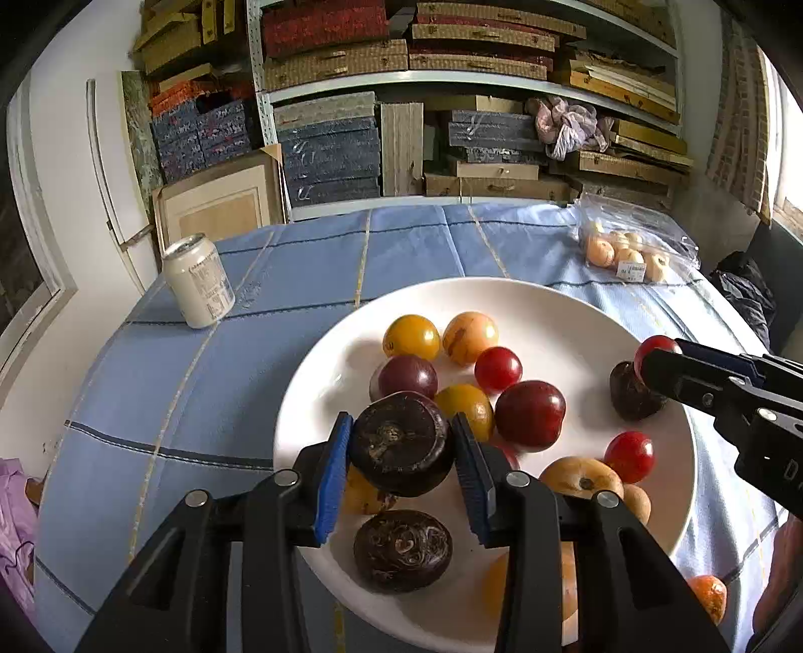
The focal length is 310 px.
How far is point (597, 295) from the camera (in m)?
0.281
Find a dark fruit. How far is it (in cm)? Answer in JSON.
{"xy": [402, 442], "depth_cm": 10.4}
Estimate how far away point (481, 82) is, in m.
0.814
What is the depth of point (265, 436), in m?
0.189
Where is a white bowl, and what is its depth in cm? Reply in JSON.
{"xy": [321, 382], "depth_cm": 18.9}
